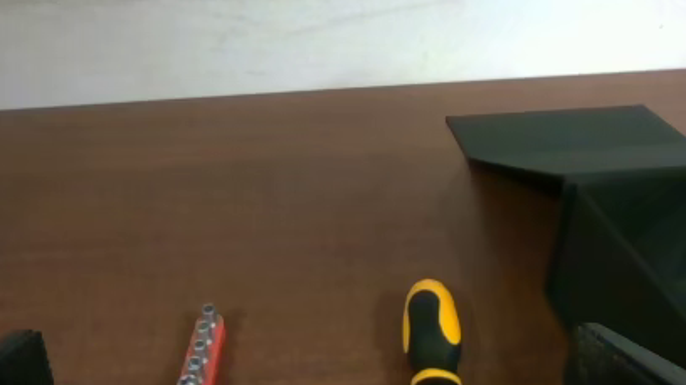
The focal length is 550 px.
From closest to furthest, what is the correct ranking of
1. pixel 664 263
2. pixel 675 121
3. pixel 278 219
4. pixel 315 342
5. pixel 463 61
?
1. pixel 315 342
2. pixel 664 263
3. pixel 278 219
4. pixel 675 121
5. pixel 463 61

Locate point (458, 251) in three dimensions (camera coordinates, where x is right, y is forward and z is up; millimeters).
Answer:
(79, 385, -40)

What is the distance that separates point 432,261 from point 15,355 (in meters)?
0.314

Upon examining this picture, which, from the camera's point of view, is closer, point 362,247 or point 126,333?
point 126,333

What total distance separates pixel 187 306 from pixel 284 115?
27.5cm

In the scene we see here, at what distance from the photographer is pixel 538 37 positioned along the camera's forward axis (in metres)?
0.612

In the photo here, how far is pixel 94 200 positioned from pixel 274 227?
157mm

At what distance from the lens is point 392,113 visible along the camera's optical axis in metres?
0.567

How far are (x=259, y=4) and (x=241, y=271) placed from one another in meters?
0.313

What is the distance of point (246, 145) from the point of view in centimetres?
51.2

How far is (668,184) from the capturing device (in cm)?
31.0

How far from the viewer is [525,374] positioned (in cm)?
30.0

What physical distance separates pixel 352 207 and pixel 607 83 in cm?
37.3

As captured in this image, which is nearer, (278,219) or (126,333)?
(126,333)

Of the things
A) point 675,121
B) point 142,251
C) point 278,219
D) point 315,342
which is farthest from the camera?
point 675,121

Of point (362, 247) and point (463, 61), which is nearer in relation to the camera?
point (362, 247)

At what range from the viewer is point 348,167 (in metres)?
0.478

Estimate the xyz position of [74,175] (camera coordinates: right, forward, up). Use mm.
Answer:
(-238, 470, 15)

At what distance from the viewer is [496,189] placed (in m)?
0.449

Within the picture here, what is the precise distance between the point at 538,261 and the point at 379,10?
324mm

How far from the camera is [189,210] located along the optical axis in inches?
16.76

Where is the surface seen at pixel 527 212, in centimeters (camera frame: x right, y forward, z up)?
(13.8, 42.2, -1.5)

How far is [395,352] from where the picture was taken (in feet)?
1.024
